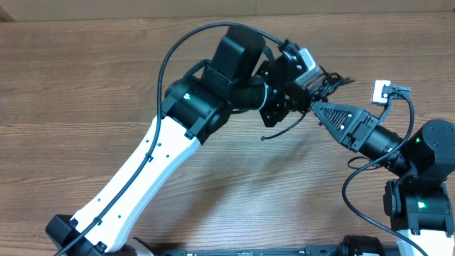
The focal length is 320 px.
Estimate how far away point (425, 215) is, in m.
0.469
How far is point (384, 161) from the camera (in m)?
0.528
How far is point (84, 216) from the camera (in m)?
0.395
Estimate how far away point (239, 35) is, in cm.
43.8
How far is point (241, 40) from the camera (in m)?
0.427
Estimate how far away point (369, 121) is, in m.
0.510
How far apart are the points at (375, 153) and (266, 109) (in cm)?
19.2
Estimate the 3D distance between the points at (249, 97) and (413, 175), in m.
0.267
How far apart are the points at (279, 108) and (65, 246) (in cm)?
36.9
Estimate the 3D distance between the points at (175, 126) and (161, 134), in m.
0.021
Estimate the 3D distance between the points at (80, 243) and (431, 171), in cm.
49.3
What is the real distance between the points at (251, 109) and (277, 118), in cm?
4.5
